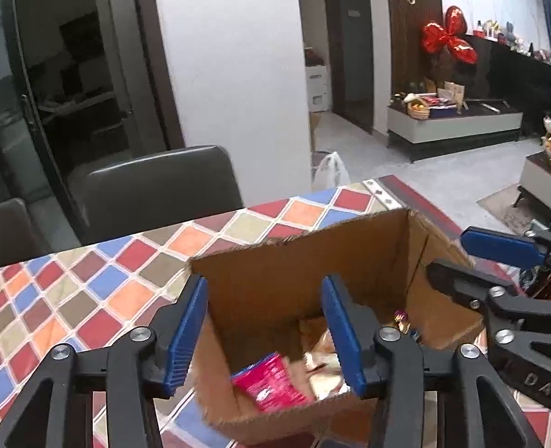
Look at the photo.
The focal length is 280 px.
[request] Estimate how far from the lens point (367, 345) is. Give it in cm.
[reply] 7.2 cm
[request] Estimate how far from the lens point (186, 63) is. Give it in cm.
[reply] 99.0 cm
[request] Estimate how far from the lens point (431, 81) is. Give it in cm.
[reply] 204.0 cm
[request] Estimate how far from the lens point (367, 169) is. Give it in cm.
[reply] 210.5 cm
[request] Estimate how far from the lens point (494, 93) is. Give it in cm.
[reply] 222.9 cm
